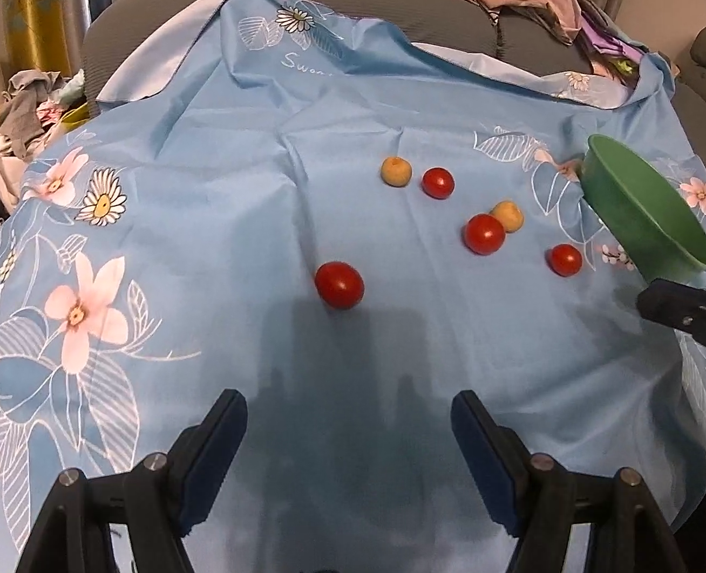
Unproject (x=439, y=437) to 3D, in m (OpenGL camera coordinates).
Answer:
(0.045, -0.078, -0.154)

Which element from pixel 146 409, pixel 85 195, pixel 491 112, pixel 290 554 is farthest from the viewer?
pixel 491 112

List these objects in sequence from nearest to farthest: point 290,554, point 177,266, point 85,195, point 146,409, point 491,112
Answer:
point 290,554 → point 146,409 → point 177,266 → point 85,195 → point 491,112

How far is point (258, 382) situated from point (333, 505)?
7.4 cm

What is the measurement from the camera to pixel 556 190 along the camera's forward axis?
0.919 feet

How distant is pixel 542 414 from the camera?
0.16 meters

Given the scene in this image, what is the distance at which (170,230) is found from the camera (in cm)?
21.6

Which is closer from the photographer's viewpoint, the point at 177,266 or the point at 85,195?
the point at 177,266

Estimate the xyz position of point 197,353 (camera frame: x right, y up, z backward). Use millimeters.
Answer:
(-87, -36, -168)

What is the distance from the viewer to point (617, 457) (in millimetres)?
141

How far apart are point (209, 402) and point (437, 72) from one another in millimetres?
609

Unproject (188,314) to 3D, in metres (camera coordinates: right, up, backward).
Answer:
(-0.099, -0.015, -0.181)

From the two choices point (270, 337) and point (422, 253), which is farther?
point (422, 253)

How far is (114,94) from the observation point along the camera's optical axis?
362 millimetres

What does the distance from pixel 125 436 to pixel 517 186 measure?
0.38m

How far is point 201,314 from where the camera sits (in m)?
0.18

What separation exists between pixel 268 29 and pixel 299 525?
1.919 feet

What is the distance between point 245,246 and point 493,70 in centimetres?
58.3

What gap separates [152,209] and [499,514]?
0.28m

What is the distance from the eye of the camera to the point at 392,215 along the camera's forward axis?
25.5cm

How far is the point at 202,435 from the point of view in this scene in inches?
3.11

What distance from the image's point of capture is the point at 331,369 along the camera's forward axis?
0.17m

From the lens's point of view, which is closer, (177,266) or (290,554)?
(290,554)
